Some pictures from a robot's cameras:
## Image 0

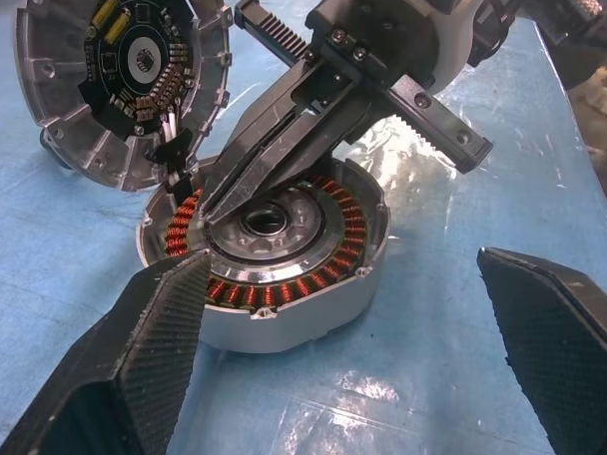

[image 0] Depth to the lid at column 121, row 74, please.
12.1cm.
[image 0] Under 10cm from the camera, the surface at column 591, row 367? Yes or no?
Yes.
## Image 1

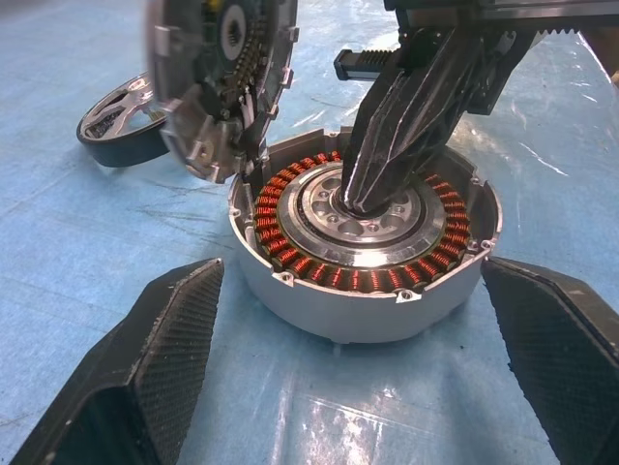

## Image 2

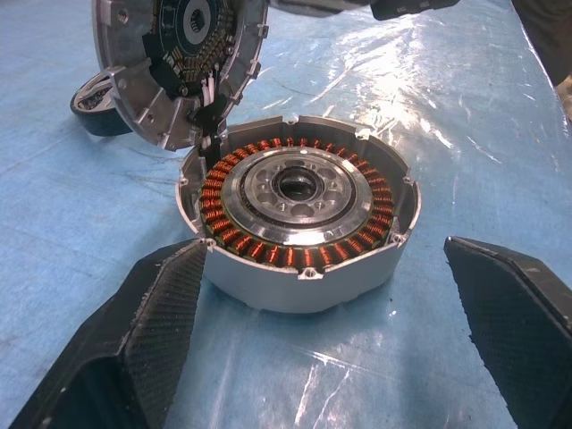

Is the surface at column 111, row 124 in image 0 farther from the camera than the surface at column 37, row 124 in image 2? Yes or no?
No.
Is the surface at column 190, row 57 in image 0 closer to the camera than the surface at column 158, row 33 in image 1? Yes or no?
No.
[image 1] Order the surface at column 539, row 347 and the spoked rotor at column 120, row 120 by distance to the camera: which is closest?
The surface at column 539, row 347.
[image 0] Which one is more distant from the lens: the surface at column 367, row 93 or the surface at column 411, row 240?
The surface at column 411, row 240.
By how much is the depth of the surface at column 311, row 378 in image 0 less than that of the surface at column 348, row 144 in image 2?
3.0cm.
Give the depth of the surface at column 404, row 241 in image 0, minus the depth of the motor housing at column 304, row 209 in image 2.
5.0cm.
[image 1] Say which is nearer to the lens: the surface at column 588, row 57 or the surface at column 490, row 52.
The surface at column 490, row 52.
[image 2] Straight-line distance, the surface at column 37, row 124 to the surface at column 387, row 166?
21.1cm.
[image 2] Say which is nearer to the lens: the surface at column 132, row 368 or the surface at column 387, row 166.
The surface at column 132, row 368.
